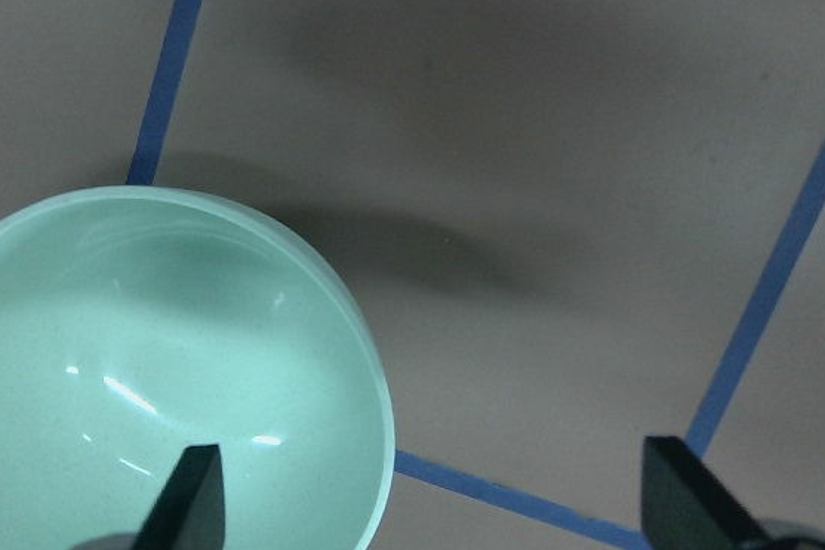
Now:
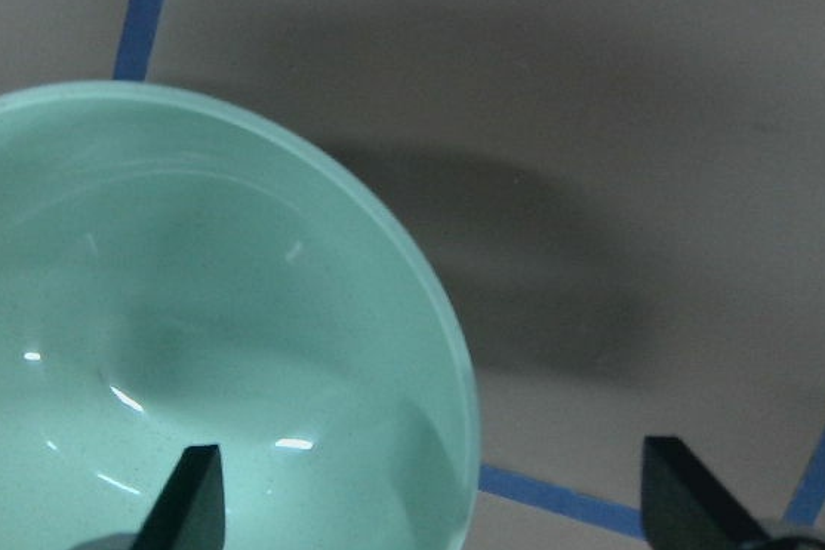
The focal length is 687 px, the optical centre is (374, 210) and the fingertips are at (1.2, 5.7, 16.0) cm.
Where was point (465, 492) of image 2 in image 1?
[384, 482]
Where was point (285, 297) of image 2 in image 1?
[264, 326]
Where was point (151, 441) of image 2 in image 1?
[159, 432]
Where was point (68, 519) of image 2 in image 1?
[95, 492]
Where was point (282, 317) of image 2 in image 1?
[261, 341]
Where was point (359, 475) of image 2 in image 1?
[313, 462]
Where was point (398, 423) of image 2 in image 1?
[341, 429]
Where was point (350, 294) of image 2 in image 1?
[312, 327]
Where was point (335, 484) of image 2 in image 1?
[295, 472]
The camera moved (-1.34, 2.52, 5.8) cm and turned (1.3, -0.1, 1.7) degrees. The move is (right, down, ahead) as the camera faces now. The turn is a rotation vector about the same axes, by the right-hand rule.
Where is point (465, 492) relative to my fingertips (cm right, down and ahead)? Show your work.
Same point in image 1: (384, 482)
Lens distortion: small
Corrected for the turn = (384, 482) rotated by (-1.3, 0.1, -1.7) degrees = (394, 500)
Disparity in x = 394 - 465 = -71 px
Pixels from centre = 394 - 374 = 20 px
Depth = (focal length * move right - pixels from centre * move ahead) / disparity = (687 * (-1.34) - 20 * 5.8) / (-71) = (-920.58 - 116) / (-71) = -1036.58 / (-71) = 14.6 cm
Right of the camera = (x - centre x) * depth / focal length = (465 - 374) * 14.6 / 687 = 1.9 cm
Down from the camera = (y - centre y) * depth / focal length = (492 - 210) * 14.6 / 687 = 6.0 cm
From the fingertips = (right, down, depth) - fingertips = (1.9, 6.0, 14.6) - (1.2, 5.7, 16.0) = (0.7, 0.3, -1.4) cm
Between the fingers? yes
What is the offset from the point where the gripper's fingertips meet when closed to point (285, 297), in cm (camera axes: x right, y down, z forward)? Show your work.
Same point in image 1: (264, 326)
Lens distortion: small
Corrected for the turn = (264, 326) rotated by (-1.3, 0.1, -1.7) degrees = (269, 345)
Disparity in y = 345 - 297 = 48 px
Pixels from centre = 345 - 210 = 135 px
Depth = (focal length * move down - pixels from centre * move ahead) / disparity = (687 * 2.52 - 135 * 5.8) / 48 = (1731.24 - 783) / 48 = 948.24 / 48 = 19.8 cm
Right of the camera = (x - centre x) * depth / focal length = (285 - 374) * 19.8 / 687 = -2.6 cm
Down from the camera = (y - centre y) * depth / focal length = (297 - 210) * 19.8 / 687 = 2.5 cm
From the fingertips = (right, down, depth) - fingertips = (-2.6, 2.5, 19.8) - (1.2, 5.7, 16.0) = (-3.8, -3.2, 3.8) cm
Between the fingers? no
